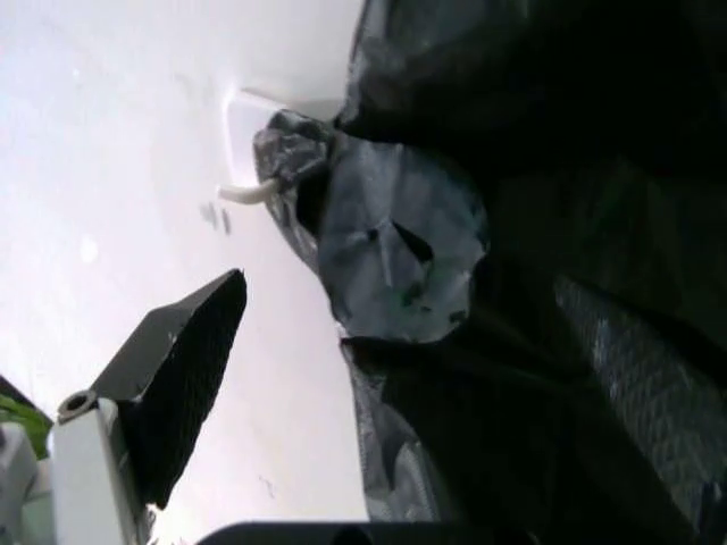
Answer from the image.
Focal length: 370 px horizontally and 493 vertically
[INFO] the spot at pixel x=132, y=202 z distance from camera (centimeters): 33.5
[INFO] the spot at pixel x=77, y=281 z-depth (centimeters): 47.7
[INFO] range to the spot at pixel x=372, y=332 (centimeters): 15.5
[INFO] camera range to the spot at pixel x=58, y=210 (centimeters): 41.8
